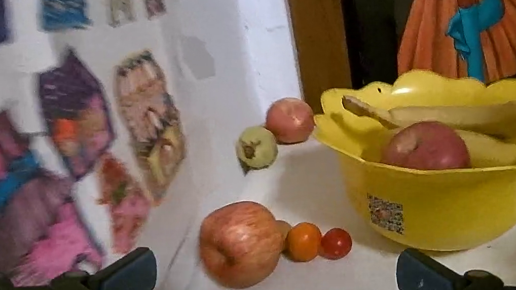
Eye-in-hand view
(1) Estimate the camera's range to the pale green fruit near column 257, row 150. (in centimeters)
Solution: ~45.1 centimeters
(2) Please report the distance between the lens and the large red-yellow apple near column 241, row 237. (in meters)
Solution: ~0.262 meters
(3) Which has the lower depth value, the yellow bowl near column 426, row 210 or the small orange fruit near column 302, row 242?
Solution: The yellow bowl
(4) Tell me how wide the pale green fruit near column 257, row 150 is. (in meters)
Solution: ~0.052 meters
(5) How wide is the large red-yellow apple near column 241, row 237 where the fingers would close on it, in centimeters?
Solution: ~6.5 centimeters
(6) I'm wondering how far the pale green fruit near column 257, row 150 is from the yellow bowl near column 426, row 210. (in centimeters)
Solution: ~25.3 centimeters
